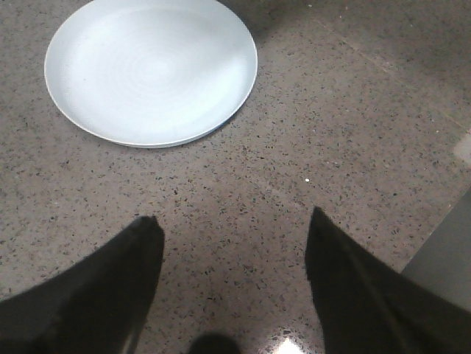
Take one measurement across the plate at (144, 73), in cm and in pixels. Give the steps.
Actual span ≈ 18.0 cm
Edges: (45, 73), (255, 73)
Span in pixels = 255 − 45 = 210 px
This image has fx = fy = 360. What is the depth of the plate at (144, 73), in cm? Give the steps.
Depth = focal length × actual span / span in pixels = 360 × 18.0 / 210 = 30.9 cm
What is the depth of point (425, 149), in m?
0.316
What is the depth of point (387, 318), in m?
0.071
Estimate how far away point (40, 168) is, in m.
0.287
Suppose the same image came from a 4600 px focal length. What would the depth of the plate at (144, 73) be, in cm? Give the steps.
Depth = focal length × actual span / span in pixels = 4600 × 18.0 / 210 = 394.3 cm
